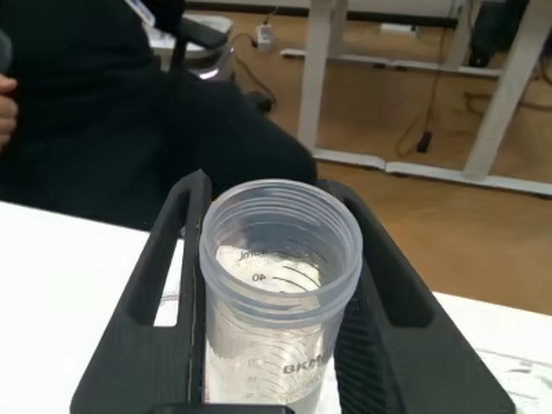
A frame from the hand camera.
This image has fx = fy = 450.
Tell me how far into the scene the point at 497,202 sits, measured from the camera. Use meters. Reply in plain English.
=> The camera is separated from the point at 497,202 by 1.60m.
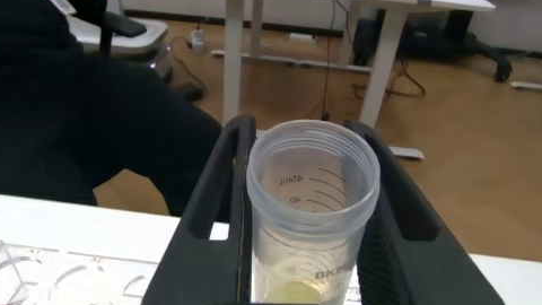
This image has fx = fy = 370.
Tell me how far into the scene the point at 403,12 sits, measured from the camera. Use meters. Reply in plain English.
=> The camera is separated from the point at 403,12 by 1.30m.
